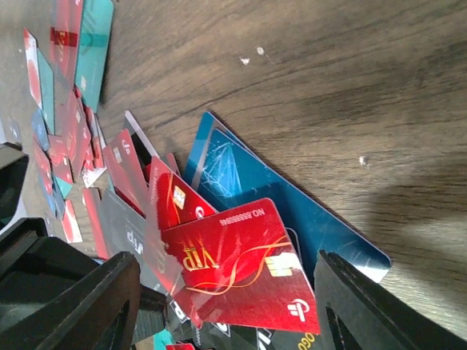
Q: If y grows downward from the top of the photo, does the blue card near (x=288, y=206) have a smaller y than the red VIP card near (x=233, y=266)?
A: Yes
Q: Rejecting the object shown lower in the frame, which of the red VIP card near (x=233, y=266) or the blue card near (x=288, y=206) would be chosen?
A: The blue card
